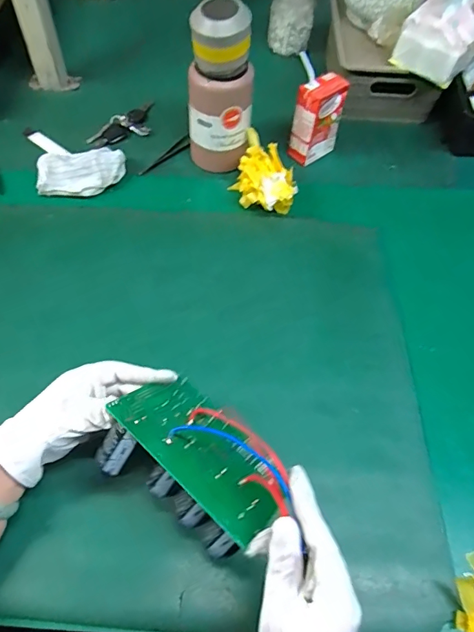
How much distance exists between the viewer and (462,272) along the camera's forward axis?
60.7cm

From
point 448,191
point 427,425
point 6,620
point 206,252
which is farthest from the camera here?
point 448,191

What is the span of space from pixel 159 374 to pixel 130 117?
540 mm

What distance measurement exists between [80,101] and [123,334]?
504 millimetres

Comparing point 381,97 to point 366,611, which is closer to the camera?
point 366,611

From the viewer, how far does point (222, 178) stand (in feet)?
2.33

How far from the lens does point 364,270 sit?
0.60 m

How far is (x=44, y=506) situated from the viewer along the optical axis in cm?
40.7

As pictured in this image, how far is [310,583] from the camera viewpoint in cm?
27.5

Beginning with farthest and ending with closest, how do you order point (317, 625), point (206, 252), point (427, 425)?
point (206, 252), point (427, 425), point (317, 625)

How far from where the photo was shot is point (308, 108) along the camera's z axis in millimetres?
670

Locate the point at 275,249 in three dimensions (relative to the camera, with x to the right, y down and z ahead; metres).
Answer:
(0.052, -0.090, 0.629)

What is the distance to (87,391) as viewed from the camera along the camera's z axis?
0.40m

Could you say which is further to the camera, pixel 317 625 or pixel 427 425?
pixel 427 425

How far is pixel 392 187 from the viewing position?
71.5 centimetres

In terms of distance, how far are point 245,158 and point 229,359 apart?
1.005ft

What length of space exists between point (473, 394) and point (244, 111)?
0.48 m

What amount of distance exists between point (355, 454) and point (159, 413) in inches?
8.67

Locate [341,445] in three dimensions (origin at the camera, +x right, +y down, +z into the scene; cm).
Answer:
(11.2, 13.9, 46.6)

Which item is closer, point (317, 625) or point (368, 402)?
point (317, 625)

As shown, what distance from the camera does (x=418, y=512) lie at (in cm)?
43.6

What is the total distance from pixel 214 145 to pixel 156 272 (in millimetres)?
222

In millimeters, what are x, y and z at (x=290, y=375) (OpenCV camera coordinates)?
(62, 72, 521)
